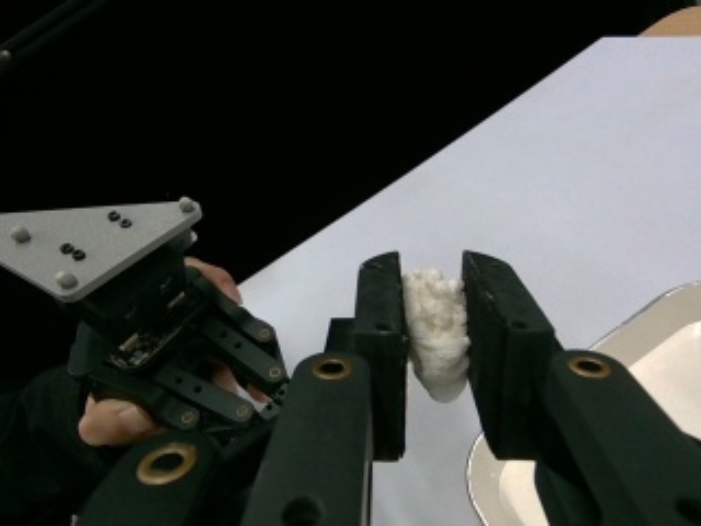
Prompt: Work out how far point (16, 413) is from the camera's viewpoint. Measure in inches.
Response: Around 12.8 in.

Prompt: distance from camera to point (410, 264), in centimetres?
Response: Around 37.4 cm.

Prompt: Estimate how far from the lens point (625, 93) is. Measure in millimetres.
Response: Around 390 mm.

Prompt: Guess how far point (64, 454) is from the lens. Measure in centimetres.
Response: Around 31.5 cm.

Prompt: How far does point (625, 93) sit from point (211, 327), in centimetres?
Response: Around 38.3 cm.

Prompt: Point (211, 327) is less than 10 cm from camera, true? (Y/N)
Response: N.

